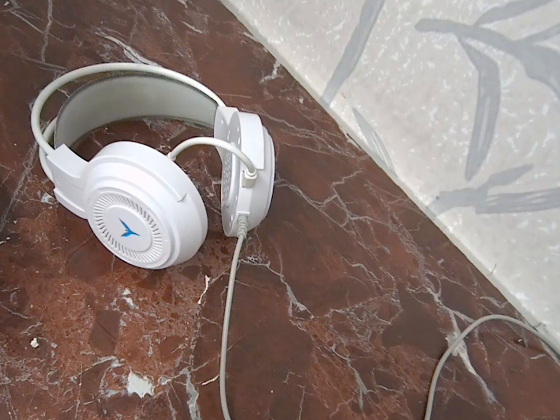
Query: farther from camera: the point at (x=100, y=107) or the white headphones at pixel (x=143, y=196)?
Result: That would be the point at (x=100, y=107).
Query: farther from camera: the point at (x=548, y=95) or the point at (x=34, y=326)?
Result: That would be the point at (x=548, y=95).
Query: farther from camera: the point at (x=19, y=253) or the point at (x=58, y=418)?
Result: That would be the point at (x=19, y=253).
